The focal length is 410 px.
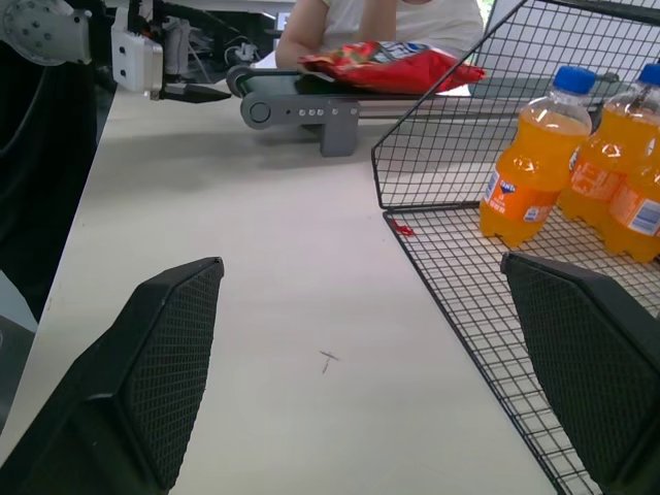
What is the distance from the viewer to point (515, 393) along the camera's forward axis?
0.268 m

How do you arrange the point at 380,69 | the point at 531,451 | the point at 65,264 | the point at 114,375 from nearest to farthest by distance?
the point at 114,375 < the point at 531,451 < the point at 65,264 < the point at 380,69

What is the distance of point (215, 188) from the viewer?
0.423m

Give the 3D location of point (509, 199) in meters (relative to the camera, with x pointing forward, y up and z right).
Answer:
(0.364, 0.041, 0.165)

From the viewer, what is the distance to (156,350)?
0.065 metres

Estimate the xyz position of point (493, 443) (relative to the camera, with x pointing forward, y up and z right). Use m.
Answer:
(0.239, -0.117, 0.100)

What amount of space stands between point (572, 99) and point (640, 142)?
11.1 centimetres

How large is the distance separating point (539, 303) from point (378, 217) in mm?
330

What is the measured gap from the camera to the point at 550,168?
1.117ft

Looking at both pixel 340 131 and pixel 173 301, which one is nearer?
pixel 173 301

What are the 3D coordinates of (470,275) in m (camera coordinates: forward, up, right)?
(0.355, -0.026, 0.127)

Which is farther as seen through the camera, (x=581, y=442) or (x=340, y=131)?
(x=340, y=131)

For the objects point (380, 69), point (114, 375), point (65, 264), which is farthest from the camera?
point (380, 69)

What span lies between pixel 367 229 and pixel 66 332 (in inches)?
10.14

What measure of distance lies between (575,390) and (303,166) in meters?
0.430

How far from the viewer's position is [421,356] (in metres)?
0.283

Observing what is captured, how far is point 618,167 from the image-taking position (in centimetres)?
39.0

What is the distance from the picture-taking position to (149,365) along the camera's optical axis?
63mm

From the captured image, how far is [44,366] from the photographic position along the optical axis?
0.248 metres

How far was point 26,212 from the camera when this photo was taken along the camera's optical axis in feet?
2.555

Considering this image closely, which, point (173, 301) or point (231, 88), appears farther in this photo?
point (231, 88)

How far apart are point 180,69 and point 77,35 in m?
0.091
